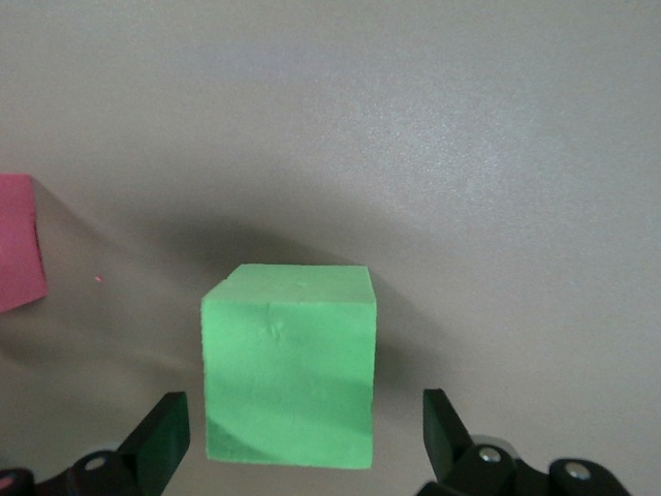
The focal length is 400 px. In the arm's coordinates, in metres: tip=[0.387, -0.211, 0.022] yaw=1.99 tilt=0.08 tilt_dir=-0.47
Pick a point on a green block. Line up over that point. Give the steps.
Green block: pixel (288, 364)
Where the gripper would land: (306, 395)
Gap right in the image ≈ -0.002 m
Gap up in the image ≈ 0.028 m
Image right, in the arm's axes = (cos(yaw), sin(yaw)) = (cos(1.99), sin(1.99)) = (-0.407, 0.913)
Image up, in the arm's axes = (-sin(yaw), cos(yaw)) = (-0.913, -0.407)
Move = gap right × image right + gap up × image up = -0.002 × (-0.407, 0.913) + 0.028 × (-0.913, -0.407) = (-0.025, -0.013) m
Goal = tip + move = (0.387, -0.211) + (-0.025, -0.013) = (0.362, -0.224) m
Distance to move = √((-0.025)² + (-0.013)²) = 0.028 m
Already lined up (within 0.02 m)? 0.028 ≥ 0.02, so no
